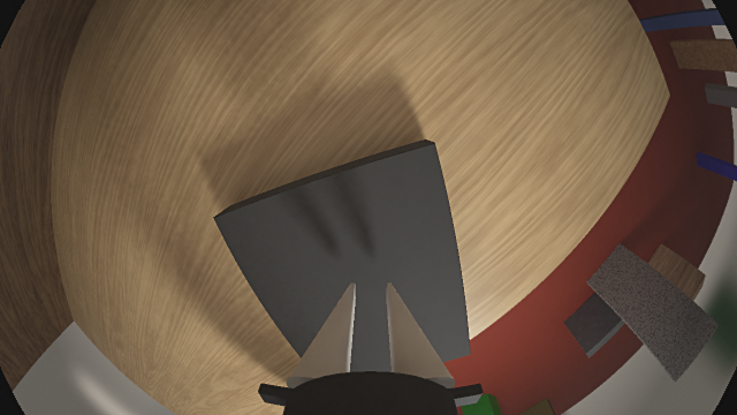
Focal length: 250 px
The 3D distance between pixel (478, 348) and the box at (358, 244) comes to 59.5 inches.
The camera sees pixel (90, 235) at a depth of 8.5 inches.
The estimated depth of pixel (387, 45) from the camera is 6.0 inches.
